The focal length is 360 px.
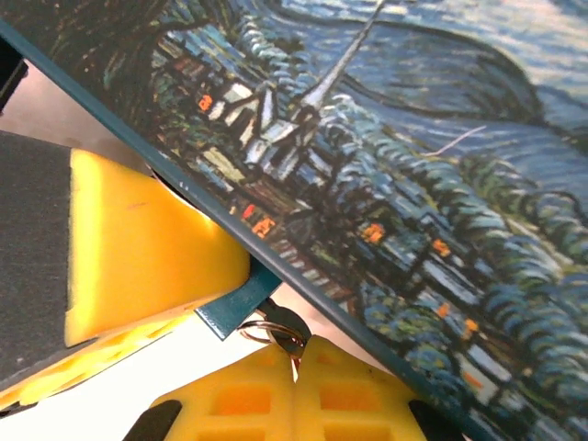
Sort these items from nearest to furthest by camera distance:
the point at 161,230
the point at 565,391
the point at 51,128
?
the point at 565,391
the point at 161,230
the point at 51,128

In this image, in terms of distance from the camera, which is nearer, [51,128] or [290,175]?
[290,175]

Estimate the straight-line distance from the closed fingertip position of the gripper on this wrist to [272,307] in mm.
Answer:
15

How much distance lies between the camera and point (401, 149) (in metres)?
0.055

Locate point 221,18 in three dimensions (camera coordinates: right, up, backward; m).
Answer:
(-0.013, 0.036, -0.063)

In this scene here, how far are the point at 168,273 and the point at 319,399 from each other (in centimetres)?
3.7

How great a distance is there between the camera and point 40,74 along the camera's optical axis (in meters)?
0.160

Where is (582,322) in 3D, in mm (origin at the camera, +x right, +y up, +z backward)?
(39, -14, -49)

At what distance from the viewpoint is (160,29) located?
0.212 feet

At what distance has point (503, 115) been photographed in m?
0.053

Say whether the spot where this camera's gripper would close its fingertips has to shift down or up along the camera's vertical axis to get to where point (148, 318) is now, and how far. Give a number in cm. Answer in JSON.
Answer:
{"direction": "up", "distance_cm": 1.8}

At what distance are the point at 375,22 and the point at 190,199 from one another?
0.138 feet

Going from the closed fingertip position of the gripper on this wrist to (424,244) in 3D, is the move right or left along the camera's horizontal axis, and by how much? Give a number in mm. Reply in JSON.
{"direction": "right", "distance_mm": 19}

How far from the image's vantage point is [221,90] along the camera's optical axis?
2.42 inches

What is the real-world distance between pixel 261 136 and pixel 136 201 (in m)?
0.029

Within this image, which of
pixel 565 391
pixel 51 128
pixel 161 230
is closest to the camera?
pixel 565 391

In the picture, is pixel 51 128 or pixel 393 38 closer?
pixel 393 38

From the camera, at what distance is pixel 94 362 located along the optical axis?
0.238 feet

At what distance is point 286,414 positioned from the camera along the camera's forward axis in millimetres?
60

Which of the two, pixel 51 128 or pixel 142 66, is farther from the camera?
pixel 51 128

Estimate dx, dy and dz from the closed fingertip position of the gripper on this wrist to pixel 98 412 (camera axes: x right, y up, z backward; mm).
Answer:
(-77, -39, -47)

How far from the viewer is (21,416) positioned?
0.480 ft

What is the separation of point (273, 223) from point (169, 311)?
0.030 meters

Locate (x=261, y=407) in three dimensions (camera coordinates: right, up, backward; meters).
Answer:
(-0.007, -0.037, -0.073)

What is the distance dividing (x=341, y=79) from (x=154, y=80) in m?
0.033

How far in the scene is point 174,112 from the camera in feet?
0.206

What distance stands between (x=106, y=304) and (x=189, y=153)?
29mm
